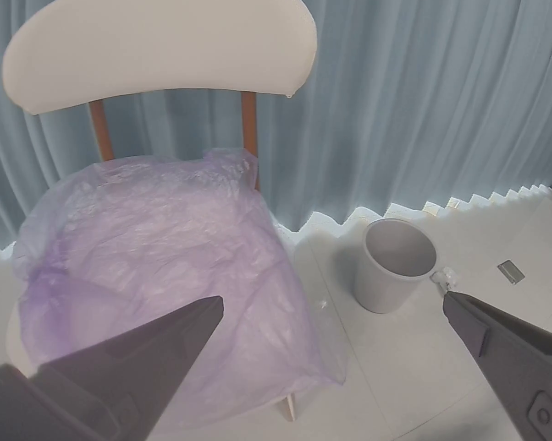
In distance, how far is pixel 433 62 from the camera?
0.53 metres

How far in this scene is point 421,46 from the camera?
1.756 feet

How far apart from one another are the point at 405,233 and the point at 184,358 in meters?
0.73

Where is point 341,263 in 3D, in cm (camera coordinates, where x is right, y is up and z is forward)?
(23.5, -16.2, 85.5)

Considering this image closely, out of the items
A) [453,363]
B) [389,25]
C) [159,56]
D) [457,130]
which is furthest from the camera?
[457,130]

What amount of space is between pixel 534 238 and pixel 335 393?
52.80 inches

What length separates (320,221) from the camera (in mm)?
1016

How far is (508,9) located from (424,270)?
3.360ft

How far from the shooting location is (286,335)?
229 millimetres

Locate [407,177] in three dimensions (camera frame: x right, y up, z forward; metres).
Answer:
(0.579, 0.181, 0.928)

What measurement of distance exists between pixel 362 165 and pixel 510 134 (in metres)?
0.92

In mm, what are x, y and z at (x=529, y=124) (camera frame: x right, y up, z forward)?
(1315, 465, 720)

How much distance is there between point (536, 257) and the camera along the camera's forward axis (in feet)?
2.45

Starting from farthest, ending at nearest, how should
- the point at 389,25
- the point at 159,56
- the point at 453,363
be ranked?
the point at 453,363 > the point at 389,25 > the point at 159,56

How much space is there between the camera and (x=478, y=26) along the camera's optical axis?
0.44m

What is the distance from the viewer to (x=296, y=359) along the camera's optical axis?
0.22 m

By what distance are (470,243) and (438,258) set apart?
0.57 m

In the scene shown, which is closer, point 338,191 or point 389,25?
point 389,25

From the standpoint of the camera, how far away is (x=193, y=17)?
23.8cm

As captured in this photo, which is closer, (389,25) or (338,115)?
(389,25)

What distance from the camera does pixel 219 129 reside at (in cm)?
67.1

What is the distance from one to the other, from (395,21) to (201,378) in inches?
31.83

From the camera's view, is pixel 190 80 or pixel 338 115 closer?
pixel 190 80
